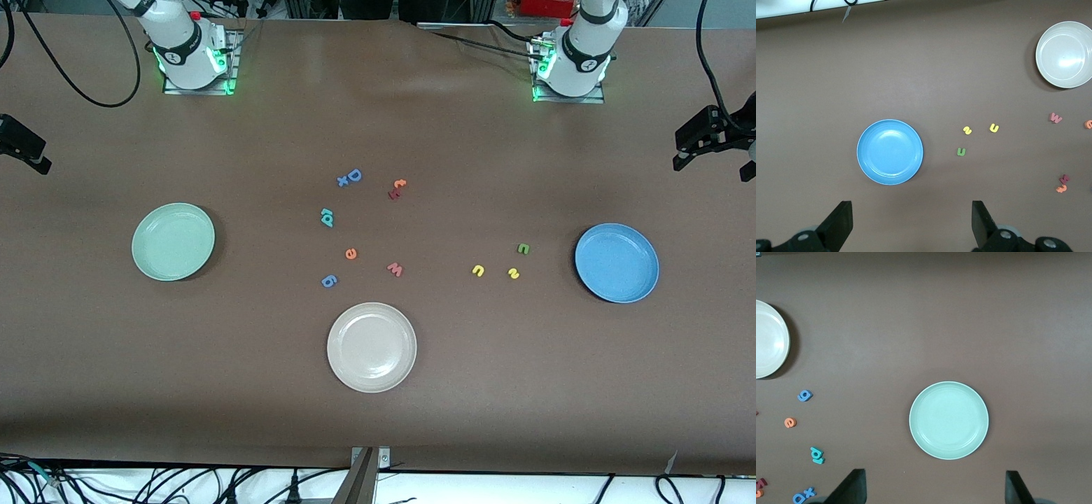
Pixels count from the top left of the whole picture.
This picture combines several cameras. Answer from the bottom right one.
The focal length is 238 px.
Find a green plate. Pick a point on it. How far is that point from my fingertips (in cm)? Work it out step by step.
Where the fingertips would meet: pixel (938, 476), depth ≈ 16.4 cm
Green plate: pixel (948, 420), depth ≈ 61.2 cm
Forward = object depth - fingertip depth = 61.2 - 16.4 = 44.8 cm
Right of the fingertips ≈ -0.3 cm
Down from the fingertips ≈ 1.9 cm
Straight-line distance = sqrt(forward^2 + right^2 + down^2) = sqrt(44.8^2 + (-0.3)^2 + 1.9^2) = 44.8 cm
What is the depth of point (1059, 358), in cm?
59.9
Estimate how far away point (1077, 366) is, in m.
0.599
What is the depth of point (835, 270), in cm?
59.8
